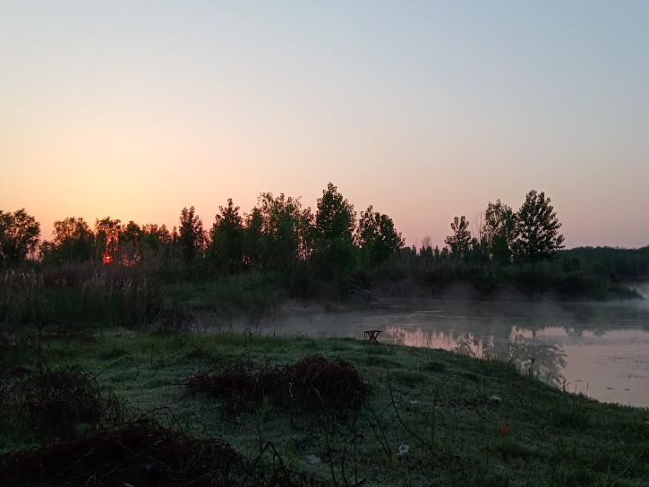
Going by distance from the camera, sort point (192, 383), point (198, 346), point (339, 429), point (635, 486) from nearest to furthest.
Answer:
point (635, 486) < point (339, 429) < point (192, 383) < point (198, 346)

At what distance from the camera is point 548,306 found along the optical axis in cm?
3155

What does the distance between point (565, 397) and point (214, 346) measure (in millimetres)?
5744

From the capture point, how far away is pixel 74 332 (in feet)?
36.4

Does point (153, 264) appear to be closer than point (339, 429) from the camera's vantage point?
No

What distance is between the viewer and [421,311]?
2648 centimetres

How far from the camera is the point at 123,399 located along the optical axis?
6.13 meters

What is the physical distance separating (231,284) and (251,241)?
24.6ft

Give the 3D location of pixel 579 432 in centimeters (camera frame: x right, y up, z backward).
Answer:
(285, -212, -617)

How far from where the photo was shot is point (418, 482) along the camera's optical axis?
4.37 metres

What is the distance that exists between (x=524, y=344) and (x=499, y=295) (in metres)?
20.8

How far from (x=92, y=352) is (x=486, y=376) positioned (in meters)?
6.61

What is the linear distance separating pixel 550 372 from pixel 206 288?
559 inches

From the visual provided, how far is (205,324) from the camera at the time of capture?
1666cm

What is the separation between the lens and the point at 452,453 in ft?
16.3

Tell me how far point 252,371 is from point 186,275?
18738 mm

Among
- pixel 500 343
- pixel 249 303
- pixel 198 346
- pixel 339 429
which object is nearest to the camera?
pixel 339 429

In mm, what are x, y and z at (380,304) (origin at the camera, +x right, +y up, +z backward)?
(2928, -3242, -29138)

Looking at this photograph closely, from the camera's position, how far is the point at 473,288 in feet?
119

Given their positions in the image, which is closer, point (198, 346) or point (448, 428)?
point (448, 428)

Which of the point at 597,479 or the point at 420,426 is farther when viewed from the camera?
the point at 420,426

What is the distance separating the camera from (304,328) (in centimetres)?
1859

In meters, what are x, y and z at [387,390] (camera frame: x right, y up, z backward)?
(0.79, -1.86, -6.96)
